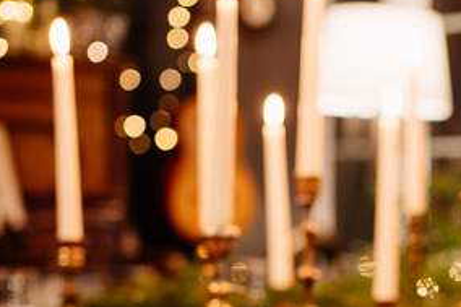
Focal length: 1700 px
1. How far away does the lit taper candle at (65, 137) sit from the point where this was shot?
The depth is 161 cm.
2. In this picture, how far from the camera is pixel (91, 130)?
Maybe 410 cm.
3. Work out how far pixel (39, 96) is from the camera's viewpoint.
The depth is 402 cm.
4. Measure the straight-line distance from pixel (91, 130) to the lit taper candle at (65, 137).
It comes to 253 cm.
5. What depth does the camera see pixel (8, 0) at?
Its depth is about 426 cm.
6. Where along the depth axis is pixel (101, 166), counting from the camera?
Approximately 412 cm.
